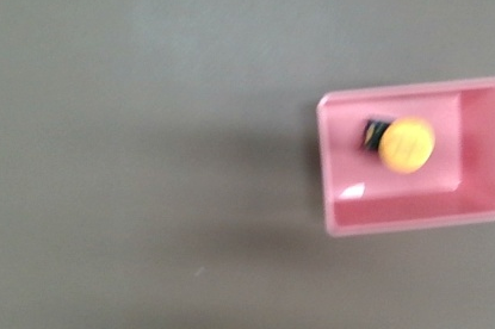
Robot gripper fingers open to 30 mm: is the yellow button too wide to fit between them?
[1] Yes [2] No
[1] Yes
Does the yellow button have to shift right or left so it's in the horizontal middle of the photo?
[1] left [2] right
[1] left
